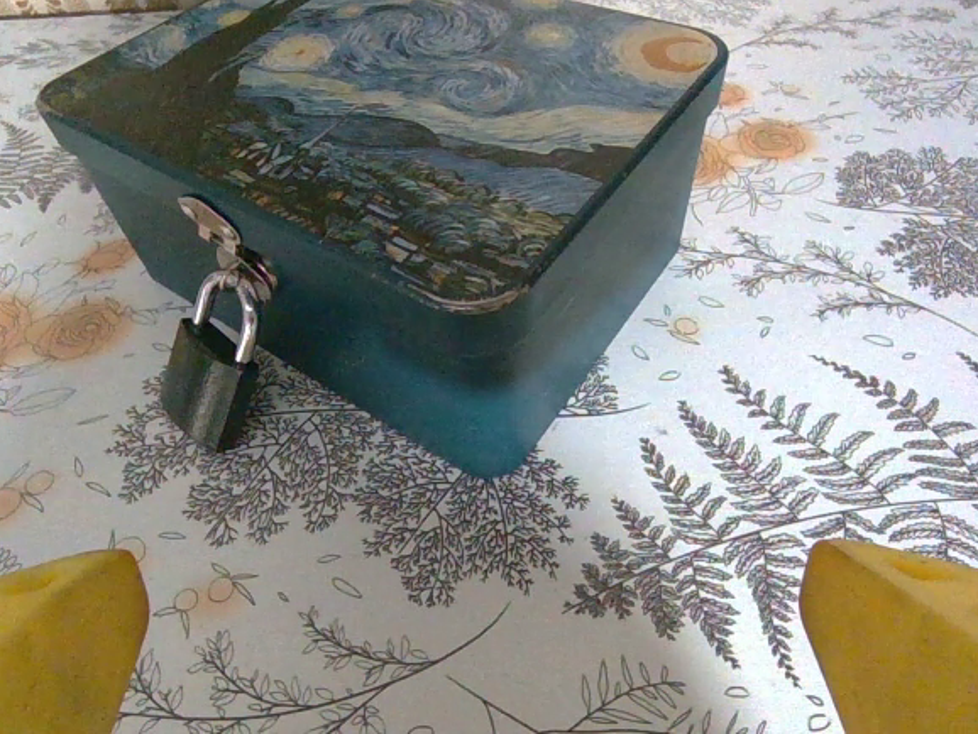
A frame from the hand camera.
1. Is the starry-night tin nearer the camera than the padlock, or is it the reverse?
The nearer one is the starry-night tin.
2. What's the end-to-end length of the padlock?
around 0.052 metres
